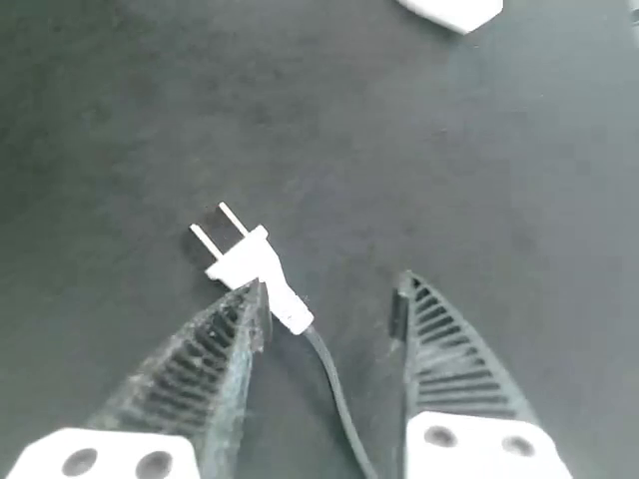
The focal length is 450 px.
In the real scene, the point at (x=525, y=80) and the white two-prong plug located at (x=242, y=262) are separated by twenty-one centimetres, point to point.
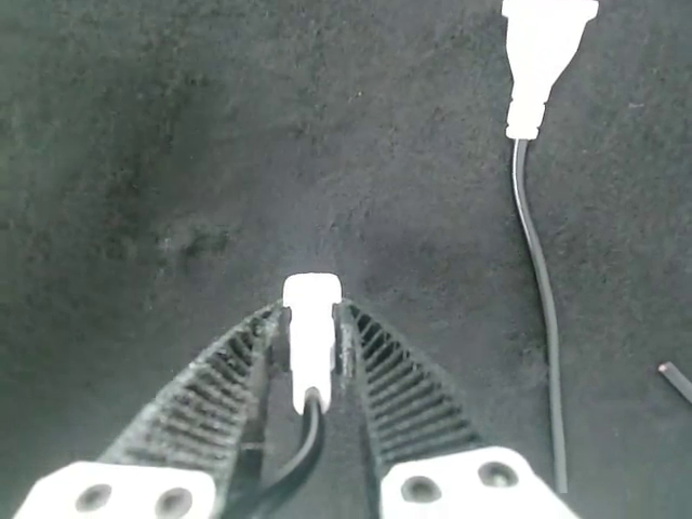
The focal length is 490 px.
In the real scene, the small white two-prong plug located at (x=310, y=341) and the point at (x=671, y=364) are separated by thirteen centimetres, point to point.
